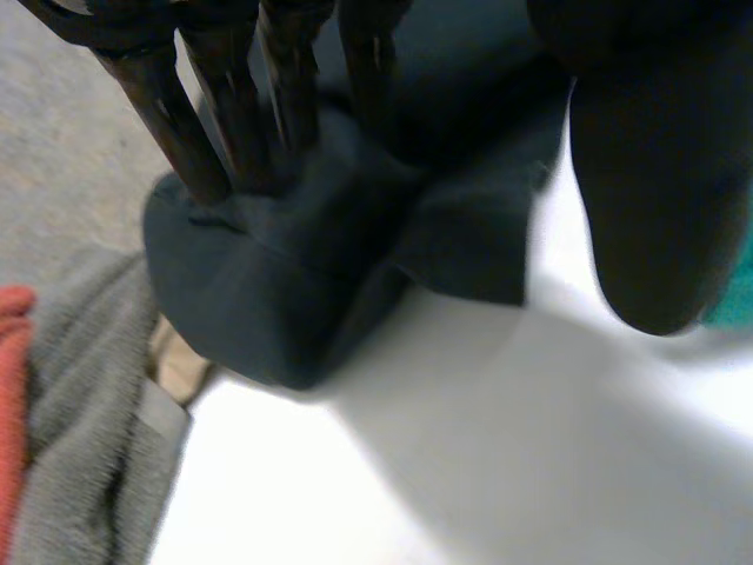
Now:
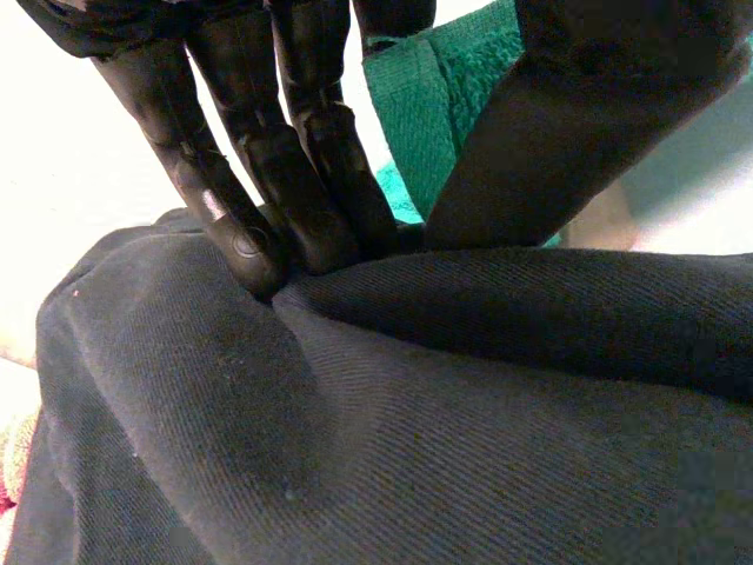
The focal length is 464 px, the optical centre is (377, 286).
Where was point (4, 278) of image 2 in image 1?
out of view
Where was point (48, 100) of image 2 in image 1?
out of view
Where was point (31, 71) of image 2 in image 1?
out of view
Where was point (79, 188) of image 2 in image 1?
out of view
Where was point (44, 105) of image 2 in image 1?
out of view
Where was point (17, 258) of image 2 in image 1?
out of view
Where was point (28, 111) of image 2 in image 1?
out of view
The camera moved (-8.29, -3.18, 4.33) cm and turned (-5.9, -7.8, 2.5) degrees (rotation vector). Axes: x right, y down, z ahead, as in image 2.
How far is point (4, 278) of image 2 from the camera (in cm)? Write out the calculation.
In image 1: out of view, so can't triangulate
Depth by eye ≈ 47.1 cm
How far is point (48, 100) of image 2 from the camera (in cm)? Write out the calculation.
In image 1: out of view, so can't triangulate
Depth by eye ≈ 42.4 cm
